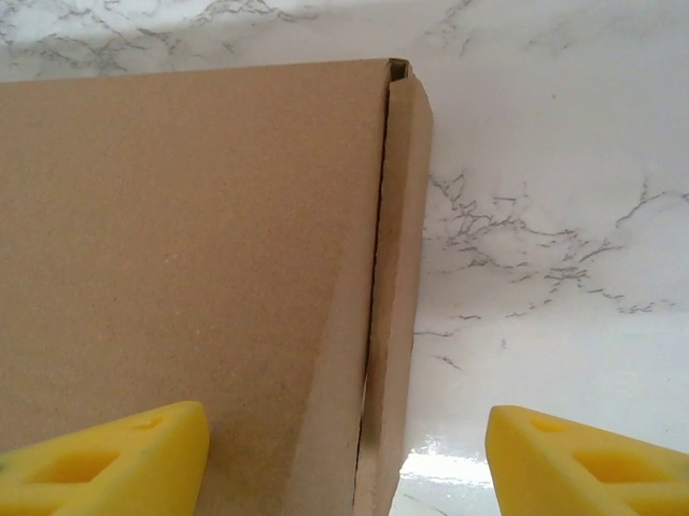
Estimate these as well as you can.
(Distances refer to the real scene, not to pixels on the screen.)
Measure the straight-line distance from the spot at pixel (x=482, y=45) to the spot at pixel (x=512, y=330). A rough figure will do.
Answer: Approximately 0.11 m.
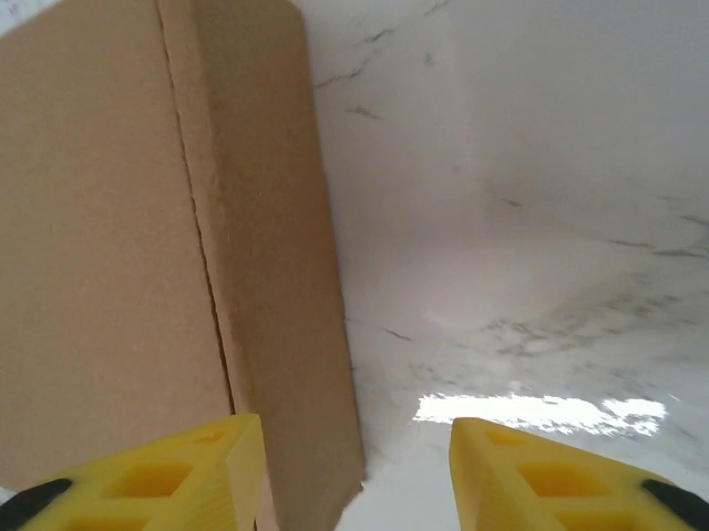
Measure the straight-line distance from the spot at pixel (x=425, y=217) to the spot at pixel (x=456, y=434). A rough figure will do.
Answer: Approximately 0.06 m.
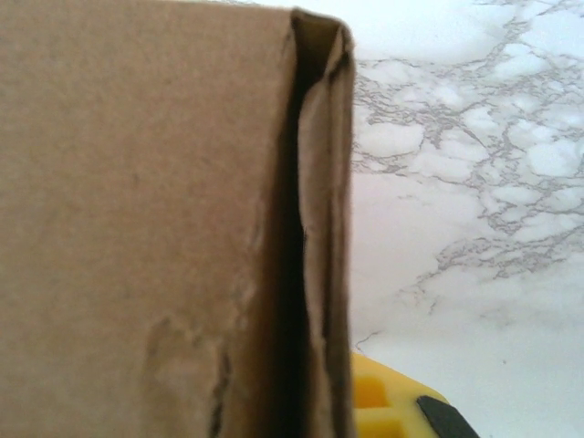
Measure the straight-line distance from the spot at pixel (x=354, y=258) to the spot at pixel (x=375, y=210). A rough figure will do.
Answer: Approximately 0.03 m.
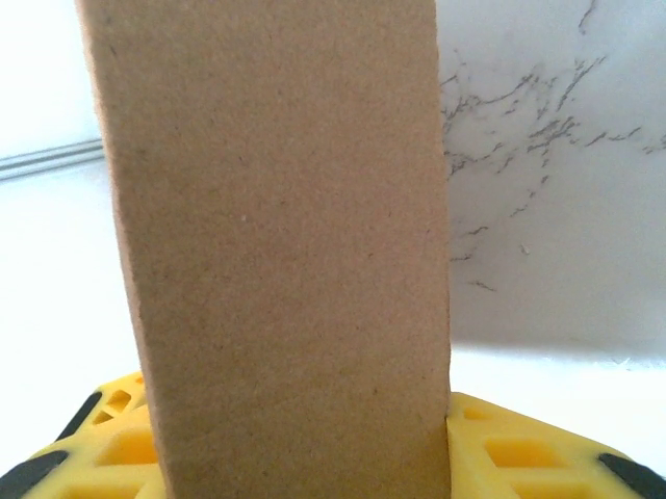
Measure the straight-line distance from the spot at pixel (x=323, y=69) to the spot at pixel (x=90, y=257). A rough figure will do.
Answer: Approximately 0.85 m.
